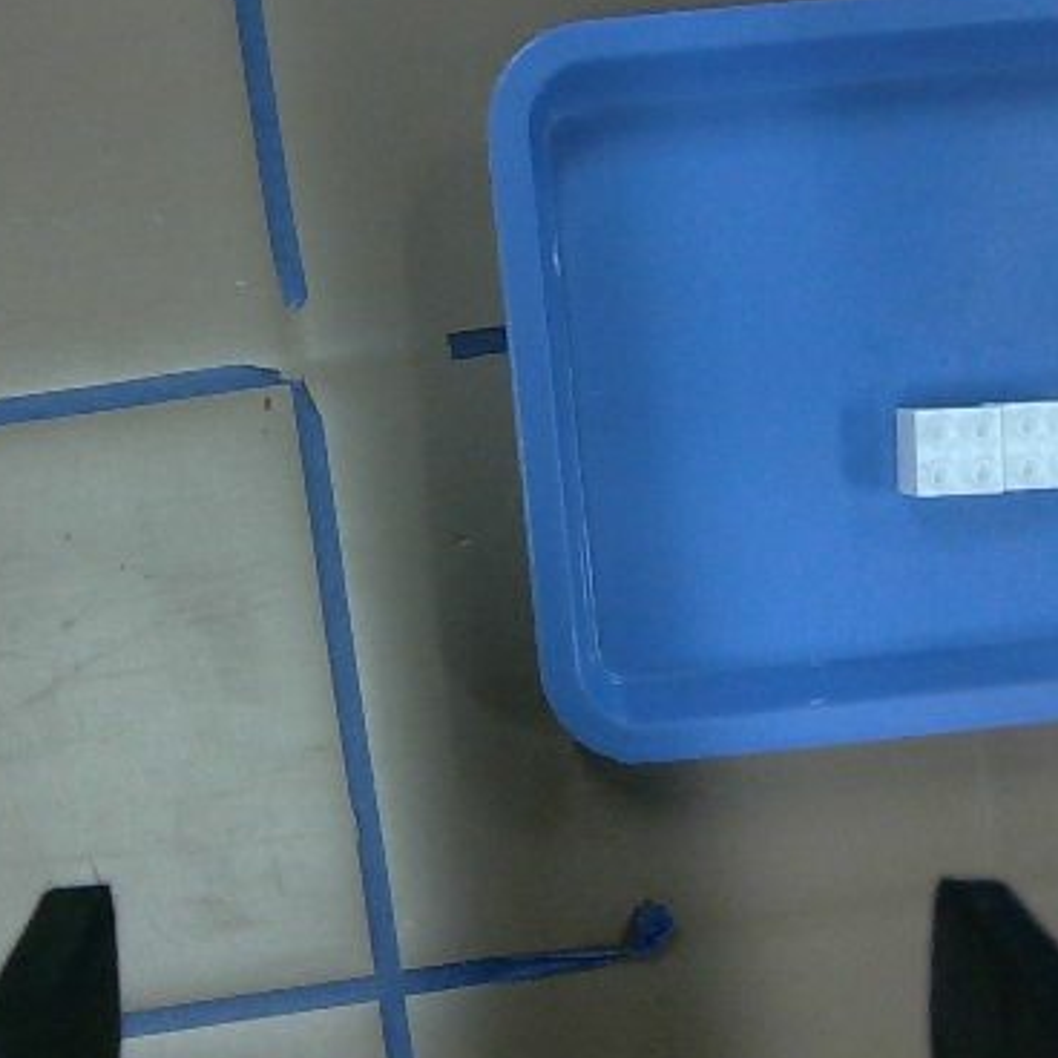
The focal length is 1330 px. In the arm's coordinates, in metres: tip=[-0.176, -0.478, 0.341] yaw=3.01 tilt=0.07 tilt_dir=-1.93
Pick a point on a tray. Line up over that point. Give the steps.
Tray: at (737, 300)
Going straight down, the gripper lands at: (446, 536)
Offset right in the image ≈ 0.111 m
Offset up in the image ≈ 0.088 m
Image right, in the arm's axes = (cos(yaw), sin(yaw)) = (cos(3.01), sin(3.01)) = (-0.991, 0.131)
Image up, in the arm's axes = (-sin(yaw), cos(yaw)) = (-0.131, -0.991)
Move = offset right × image right + offset up × image up = 0.111 × (-0.991, 0.131) + 0.088 × (-0.131, -0.991) = (-0.122, -0.073) m
New position = tip + move = (-0.176, -0.478) + (-0.122, -0.073) = (-0.298, -0.551) m
Distance to move = √((-0.122)² + (-0.073)²) = 0.142 m
Lined up already (within 0.02 m)? 0.142 ≥ 0.02, so no
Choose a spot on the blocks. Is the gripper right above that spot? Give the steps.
Blocks: at (996, 452)
Going straight down, the gripper lands at: (446, 536)
Offset right in the image ≈ 0.202 m
Offset up in the image ≈ 0.031 m
Image right, in the arm's axes = (cos(yaw), sin(yaw)) = (cos(3.01), sin(3.01)) = (-0.991, 0.131)
Image up, in the arm's axes = (-sin(yaw), cos(yaw)) = (-0.131, -0.991)
Move = offset right × image right + offset up × image up = 0.202 × (-0.991, 0.131) + 0.031 × (-0.131, -0.991) = (-0.204, -0.004) m
New position = tip + move = (-0.176, -0.478) + (-0.204, -0.004) = (-0.380, -0.482) m
Distance to move = √((-0.204)² + (-0.004)²) = 0.204 m
Lined up (within 0.02 m)? 0.204 ≥ 0.02, so no
